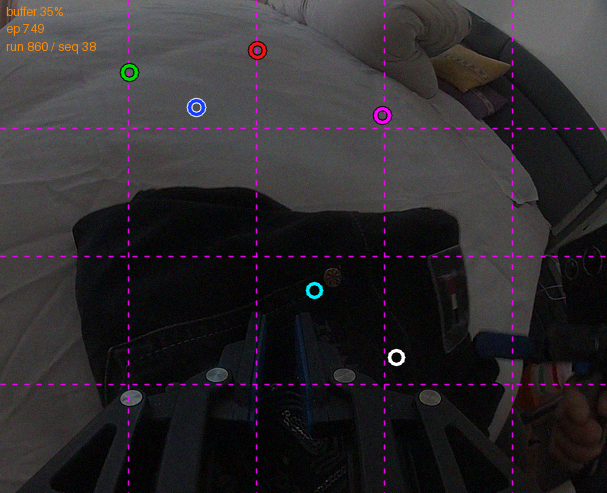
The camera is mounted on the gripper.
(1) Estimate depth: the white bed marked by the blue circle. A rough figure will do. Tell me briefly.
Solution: Roughly 284 millimeters.
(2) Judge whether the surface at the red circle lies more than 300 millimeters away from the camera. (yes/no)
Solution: Yes
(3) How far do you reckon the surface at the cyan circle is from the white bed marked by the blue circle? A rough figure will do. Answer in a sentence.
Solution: That's roughly 258 millimeters.
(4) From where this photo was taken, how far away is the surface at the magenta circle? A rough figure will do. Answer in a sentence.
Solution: The depth is 572 millimeters.
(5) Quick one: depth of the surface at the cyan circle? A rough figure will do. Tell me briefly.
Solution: Roughly 167 millimeters.
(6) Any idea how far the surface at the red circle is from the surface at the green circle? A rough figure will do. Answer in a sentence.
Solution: I'd say 339 millimeters.
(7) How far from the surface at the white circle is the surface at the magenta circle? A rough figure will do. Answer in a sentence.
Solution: The distance is about 552 millimeters.
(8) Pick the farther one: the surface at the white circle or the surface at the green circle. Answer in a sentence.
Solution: I think the surface at the green circle.
